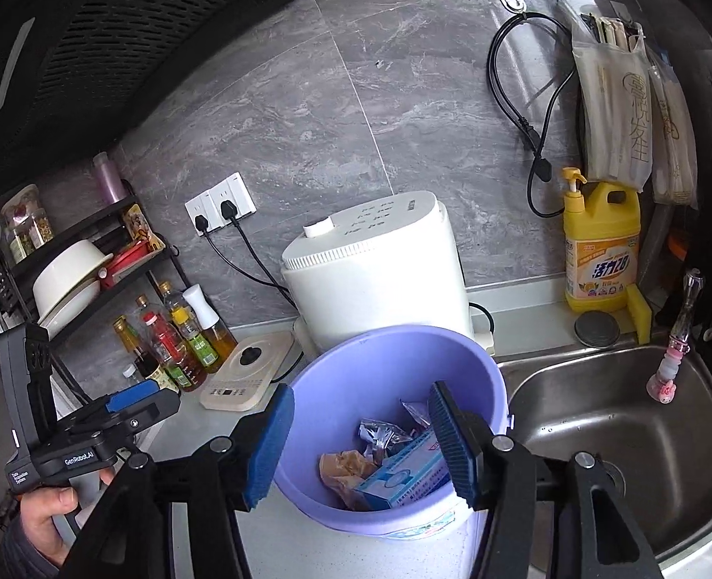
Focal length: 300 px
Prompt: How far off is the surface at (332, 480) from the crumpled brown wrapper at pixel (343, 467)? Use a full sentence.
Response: Measured in 3D, the distance from the crumpled brown wrapper at pixel (343, 467) to the surface at (332, 480) is 1.9 centimetres.

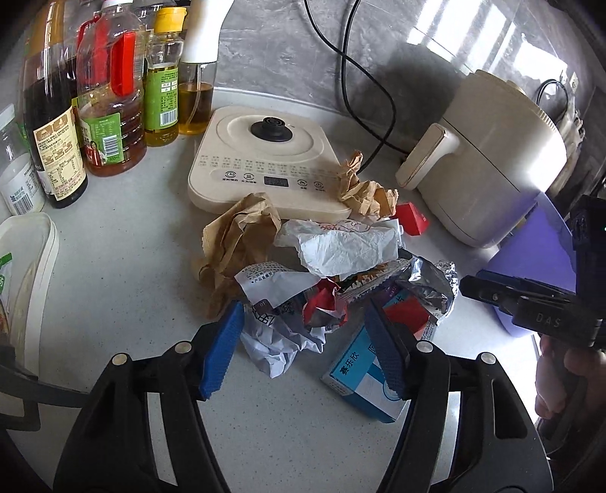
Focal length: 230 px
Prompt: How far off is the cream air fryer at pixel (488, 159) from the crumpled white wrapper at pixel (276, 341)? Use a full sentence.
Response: Measured in 3D, the distance from the crumpled white wrapper at pixel (276, 341) to the cream air fryer at pixel (488, 159) is 32.7 centimetres.

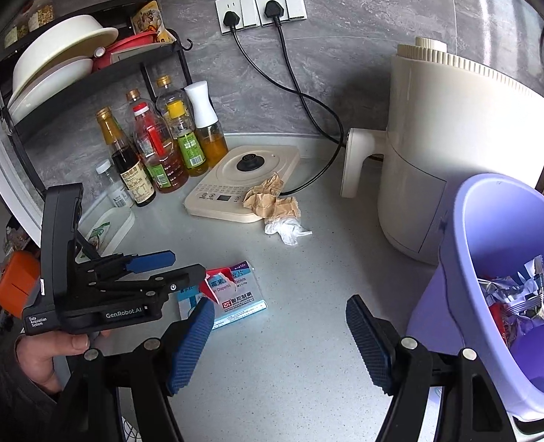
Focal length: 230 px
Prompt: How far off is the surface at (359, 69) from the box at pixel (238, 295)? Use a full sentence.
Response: Measured in 3D, the distance from the box at pixel (238, 295) to the surface at (359, 69) is 40.8 centimetres.

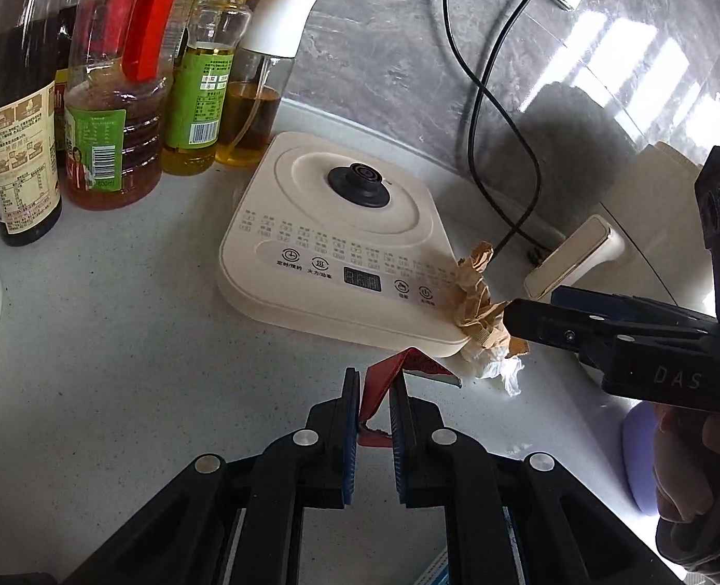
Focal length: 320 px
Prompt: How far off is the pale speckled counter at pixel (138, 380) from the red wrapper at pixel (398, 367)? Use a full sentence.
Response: Measured in 3D, the distance from the red wrapper at pixel (398, 367) to the pale speckled counter at pixel (138, 380) is 12.1 centimetres.

